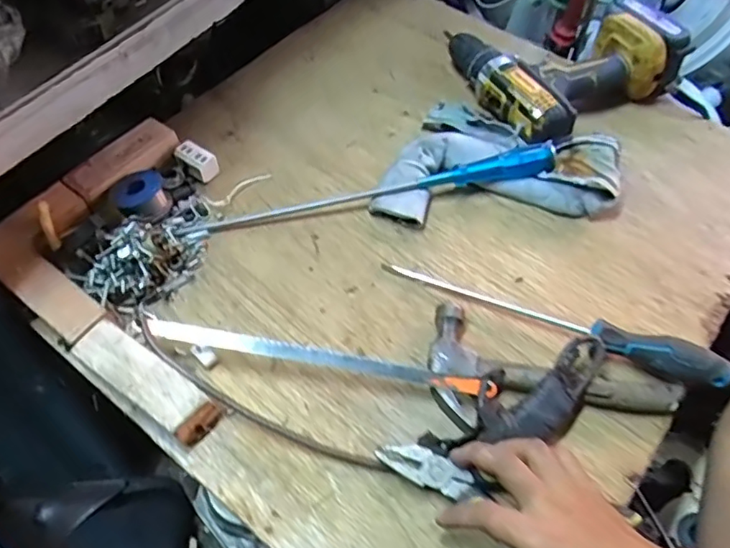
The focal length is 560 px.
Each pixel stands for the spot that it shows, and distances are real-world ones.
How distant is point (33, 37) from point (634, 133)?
64.1cm

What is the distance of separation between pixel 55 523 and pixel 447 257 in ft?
1.774

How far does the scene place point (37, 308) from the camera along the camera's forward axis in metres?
0.482

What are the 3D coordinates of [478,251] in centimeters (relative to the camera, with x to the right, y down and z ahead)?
(11.3, -2.3, 56.6)

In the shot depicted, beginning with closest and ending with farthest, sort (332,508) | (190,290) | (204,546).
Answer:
1. (332,508)
2. (190,290)
3. (204,546)

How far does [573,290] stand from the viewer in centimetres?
54.2

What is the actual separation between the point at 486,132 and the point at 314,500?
42.4cm

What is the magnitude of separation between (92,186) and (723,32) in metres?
0.784

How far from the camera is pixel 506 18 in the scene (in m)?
0.782

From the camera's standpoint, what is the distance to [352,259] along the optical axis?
1.830ft

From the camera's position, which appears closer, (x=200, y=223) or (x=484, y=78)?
(x=200, y=223)

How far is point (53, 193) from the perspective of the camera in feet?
1.801

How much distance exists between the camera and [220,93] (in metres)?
0.691

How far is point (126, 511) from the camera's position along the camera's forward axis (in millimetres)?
670

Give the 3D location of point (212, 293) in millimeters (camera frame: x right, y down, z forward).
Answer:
(-146, 19, 535)

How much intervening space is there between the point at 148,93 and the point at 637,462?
0.714 metres

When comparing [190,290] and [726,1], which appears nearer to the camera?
[190,290]

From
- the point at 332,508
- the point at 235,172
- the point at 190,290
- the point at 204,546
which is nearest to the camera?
the point at 332,508

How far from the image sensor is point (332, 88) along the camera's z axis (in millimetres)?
696

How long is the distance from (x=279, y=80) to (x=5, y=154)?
31.5 cm

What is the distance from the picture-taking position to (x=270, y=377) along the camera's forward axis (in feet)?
1.603

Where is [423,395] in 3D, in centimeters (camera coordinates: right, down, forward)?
(5.0, 10.4, 47.7)
